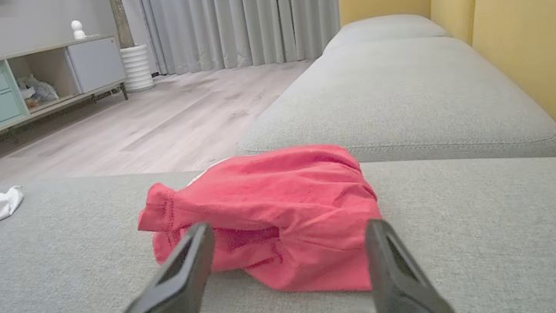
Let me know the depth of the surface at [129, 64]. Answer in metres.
3.40 m.
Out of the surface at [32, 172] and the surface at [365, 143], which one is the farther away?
The surface at [32, 172].
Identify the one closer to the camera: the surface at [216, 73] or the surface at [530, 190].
The surface at [530, 190].
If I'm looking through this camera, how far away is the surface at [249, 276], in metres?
0.26 m.
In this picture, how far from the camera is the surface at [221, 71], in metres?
3.95 m.
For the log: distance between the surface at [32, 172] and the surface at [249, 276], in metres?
1.97 m.
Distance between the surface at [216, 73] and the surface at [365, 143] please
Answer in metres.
3.45 m.
